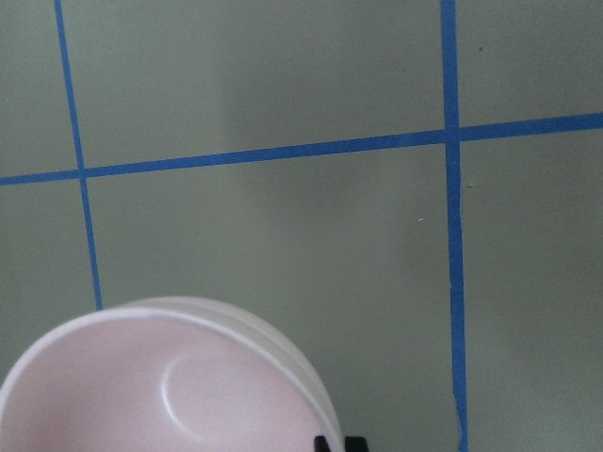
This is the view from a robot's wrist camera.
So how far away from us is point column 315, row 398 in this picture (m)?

0.164 meters

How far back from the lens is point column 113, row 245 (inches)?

18.9 inches

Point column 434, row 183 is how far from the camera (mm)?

329 millimeters

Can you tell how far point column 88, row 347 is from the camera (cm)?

18.3 centimeters

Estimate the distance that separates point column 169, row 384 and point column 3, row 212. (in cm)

48.0 centimeters

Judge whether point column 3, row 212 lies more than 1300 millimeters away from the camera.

nope

